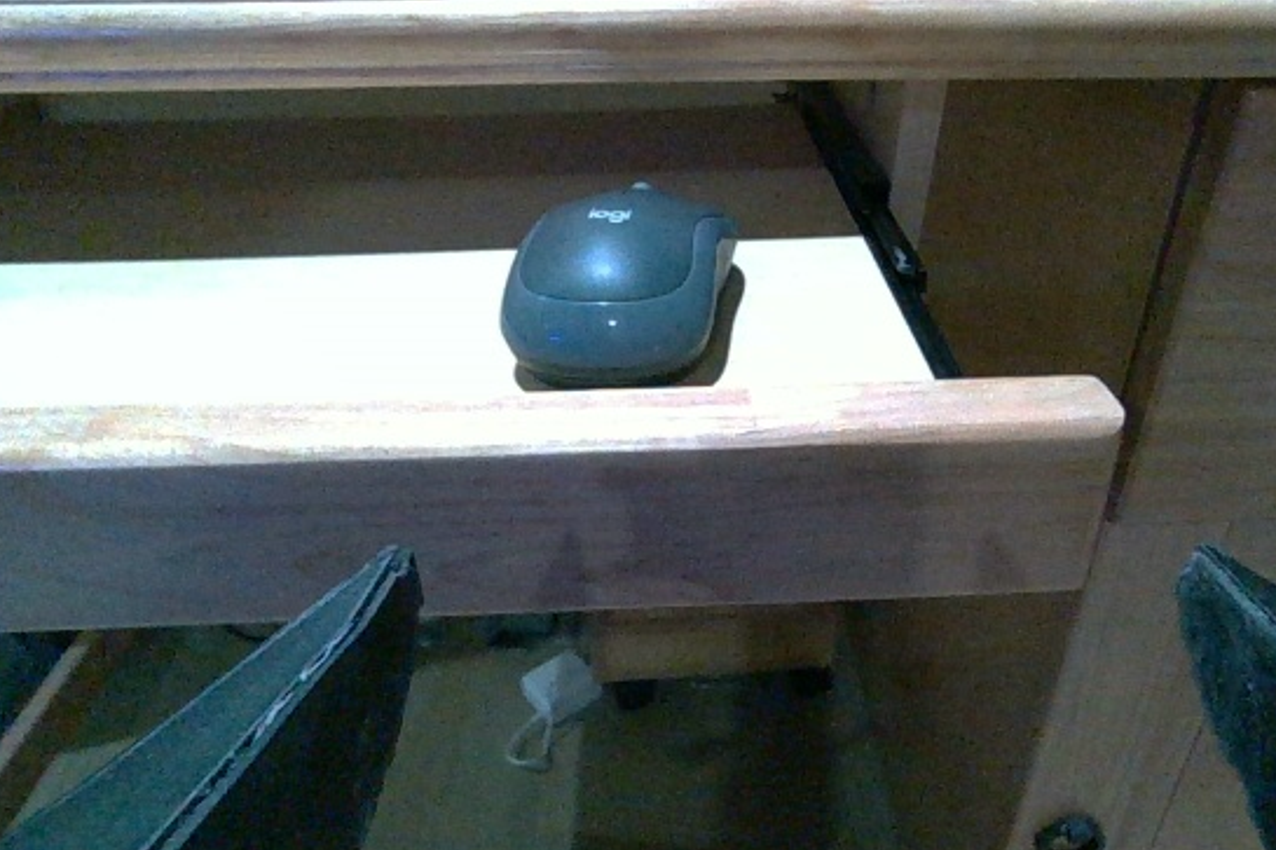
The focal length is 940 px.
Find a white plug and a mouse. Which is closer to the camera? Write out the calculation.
White plug: at (553, 701), depth ≈ 113.2 cm
Mouse: at (616, 282), depth ≈ 23.3 cm
Comparison: 23.3 < 113.2
Closer to the camera: mouse
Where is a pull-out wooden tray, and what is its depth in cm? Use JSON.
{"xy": [530, 436], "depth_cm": 19.6}
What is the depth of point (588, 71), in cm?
29.6
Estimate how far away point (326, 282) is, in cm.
30.2
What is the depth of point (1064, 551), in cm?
21.5
